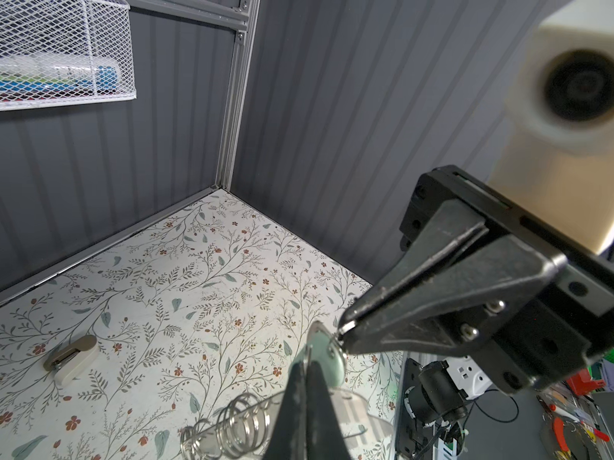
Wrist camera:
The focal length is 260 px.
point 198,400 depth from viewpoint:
0.439 meters
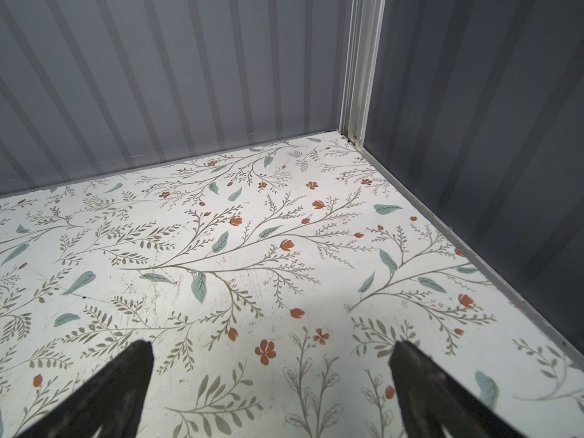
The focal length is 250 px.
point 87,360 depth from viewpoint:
0.191 meters
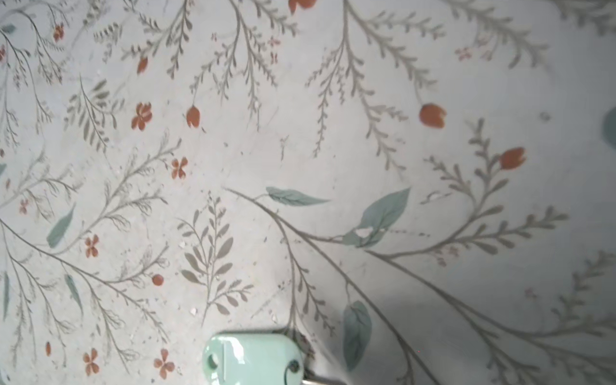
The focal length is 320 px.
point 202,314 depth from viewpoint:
0.142 meters
